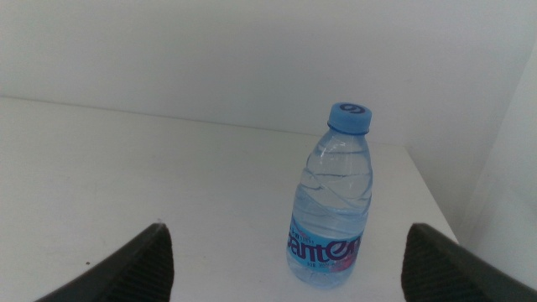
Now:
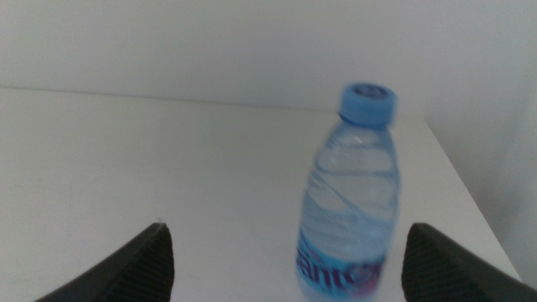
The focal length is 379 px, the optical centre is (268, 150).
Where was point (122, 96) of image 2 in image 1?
[138, 109]
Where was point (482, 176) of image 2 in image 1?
[456, 201]
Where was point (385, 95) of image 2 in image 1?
[364, 112]
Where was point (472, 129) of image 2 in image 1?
[447, 158]
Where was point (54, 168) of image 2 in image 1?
[80, 164]
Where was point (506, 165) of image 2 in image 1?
[476, 192]
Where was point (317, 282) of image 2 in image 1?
[303, 257]
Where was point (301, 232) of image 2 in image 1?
[293, 218]
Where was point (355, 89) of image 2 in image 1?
[341, 106]
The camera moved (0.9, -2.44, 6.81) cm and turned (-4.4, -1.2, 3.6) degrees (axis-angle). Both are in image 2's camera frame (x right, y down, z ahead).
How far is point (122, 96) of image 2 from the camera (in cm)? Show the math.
Match in image 1: (138, 109)
Lens distortion: small
Without the rotation = (138, 109) rotated by (4.4, 1.2, -3.6) degrees = (142, 88)
Disparity in x = 142 − 122 = 20 px
Pixels from centre = 142 − 268 = -126 px
Depth = (focal length × move right − pixels from centre × move ahead) / disparity = (379 × 0.9 − (-126) × 6.81) / 20 = (341.1 − (-858.06)) / 20 = 1199.16 / 20 = 60.0 cm
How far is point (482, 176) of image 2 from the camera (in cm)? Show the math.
Match in image 1: (456, 201)
Lens distortion: small
Without the rotation = (456, 201) rotated by (4.4, 1.2, -3.6) degrees = (467, 160)
Disparity in y = 160 − 176 = -16 px
Pixels from centre = 160 − 150 = 10 px
Depth = (focal length × move down − pixels from centre × move ahead) / disparity = (379 × (-2.44) − 10 × 6.81) / (-16) = (-924.76 − 68.1) / (-16) = -992.86 / (-16) = 62.1 cm
